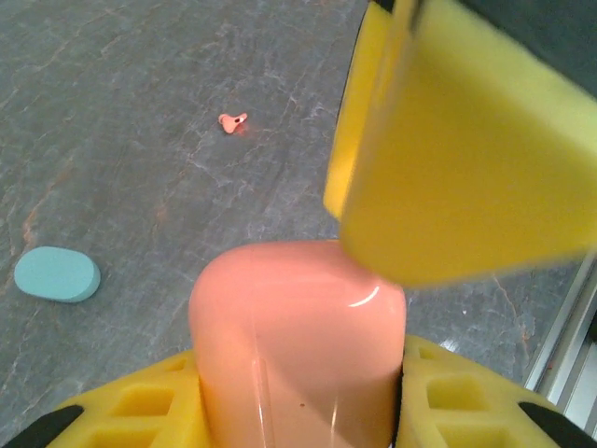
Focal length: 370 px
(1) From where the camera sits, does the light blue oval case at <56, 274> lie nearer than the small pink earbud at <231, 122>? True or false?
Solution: true
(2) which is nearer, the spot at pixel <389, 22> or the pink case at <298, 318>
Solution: pink case at <298, 318>
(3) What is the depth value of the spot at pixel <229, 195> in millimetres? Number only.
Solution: 364
